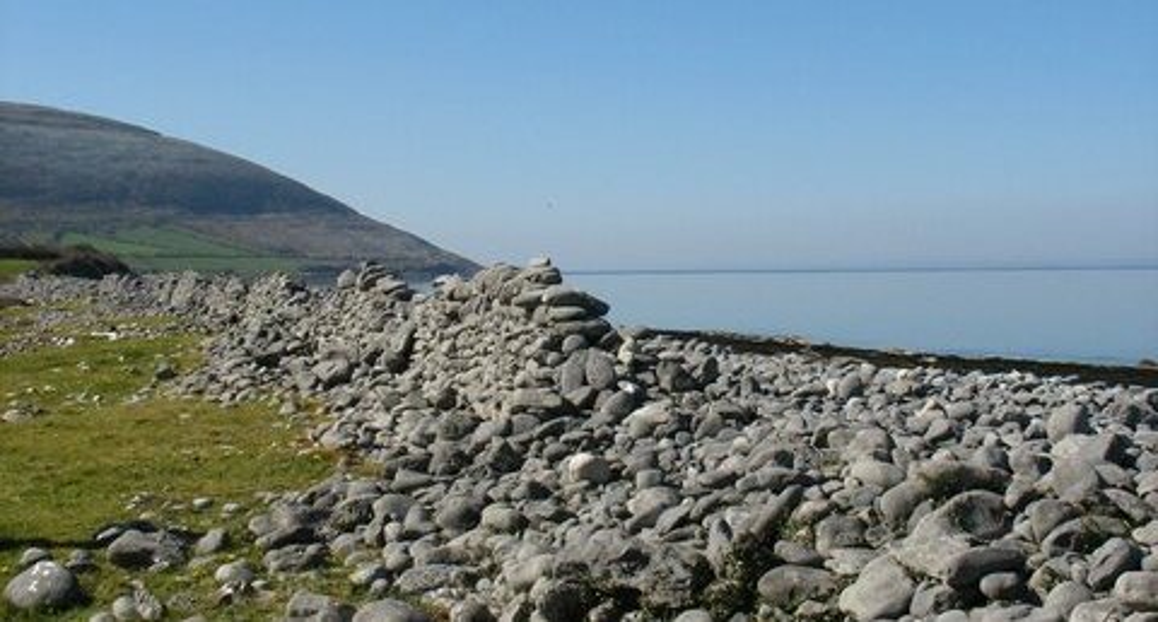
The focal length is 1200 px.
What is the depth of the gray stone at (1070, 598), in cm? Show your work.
Endpoints: (1049, 611), (1083, 584)
True size ≈ 30.6 cm
Apparent size = √((1083 − 1049)² + (611 − 584)²) = 43 px
Depth = focal length × true size / apparent size = 1200 × 30.6 / 43 = 854.0 cm
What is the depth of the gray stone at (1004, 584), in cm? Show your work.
Endpoints: (978, 587), (1023, 585)
True size ≈ 33.7 cm
Apparent size = √((1023 − 978)² + (587 − 585)²) = 45 px
Depth = focal length × true size / apparent size = 1200 × 33.7 / 45 = 898.7 cm
